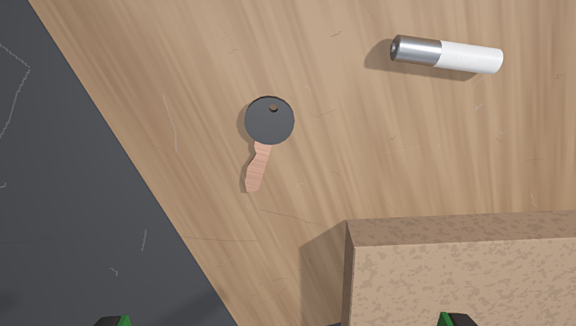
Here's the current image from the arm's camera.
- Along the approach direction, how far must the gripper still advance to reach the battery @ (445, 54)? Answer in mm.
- Around 66 mm
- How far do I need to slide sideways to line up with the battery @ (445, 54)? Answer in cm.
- Right: 6.5 cm
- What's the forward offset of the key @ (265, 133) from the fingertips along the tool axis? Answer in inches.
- Around 2.8 in
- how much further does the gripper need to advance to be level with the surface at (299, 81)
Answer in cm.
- Around 7.6 cm
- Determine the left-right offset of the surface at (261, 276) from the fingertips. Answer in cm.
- Left: 1.4 cm
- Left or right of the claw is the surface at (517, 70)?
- Right
